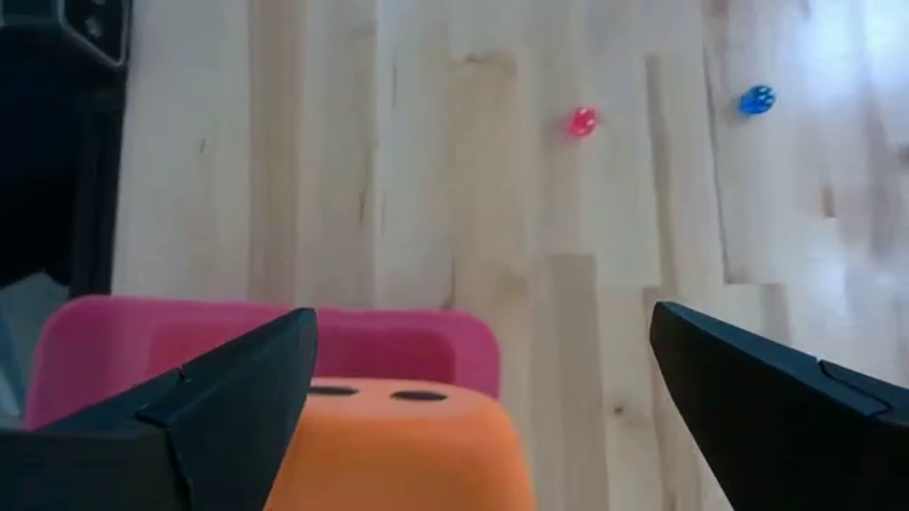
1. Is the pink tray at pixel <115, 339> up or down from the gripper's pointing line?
Down
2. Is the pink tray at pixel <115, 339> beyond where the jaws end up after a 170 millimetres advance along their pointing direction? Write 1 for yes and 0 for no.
0
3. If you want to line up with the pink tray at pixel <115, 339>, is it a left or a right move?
Left
